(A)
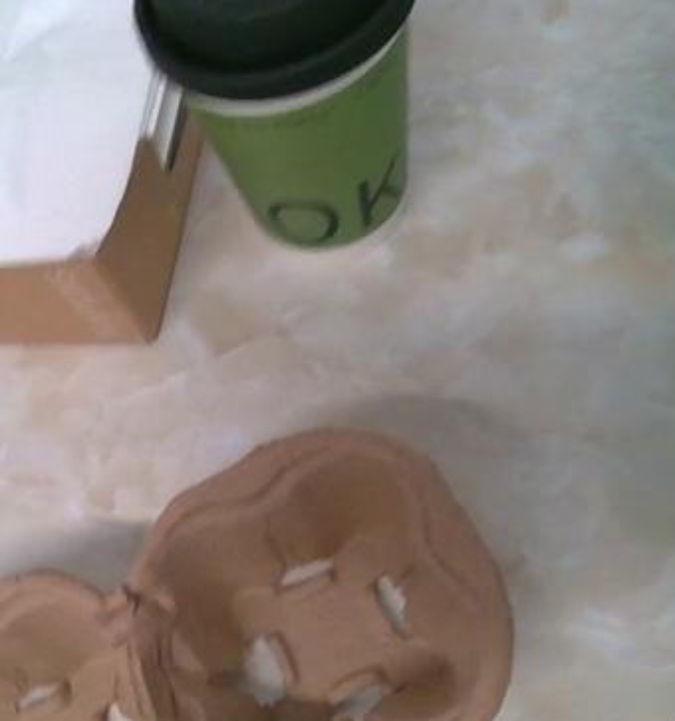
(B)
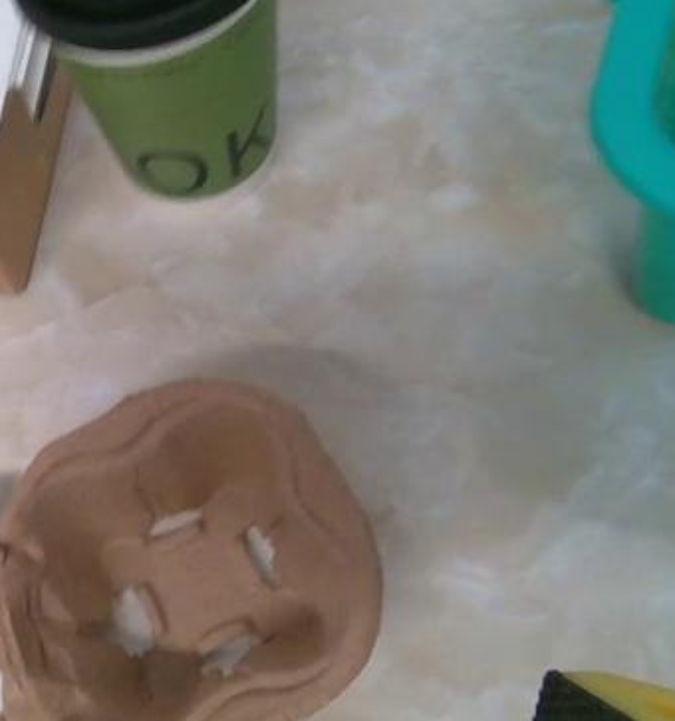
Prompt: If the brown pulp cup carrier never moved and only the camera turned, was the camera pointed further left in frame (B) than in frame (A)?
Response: No.

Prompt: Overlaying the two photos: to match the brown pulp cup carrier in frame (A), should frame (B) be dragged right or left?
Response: Right.

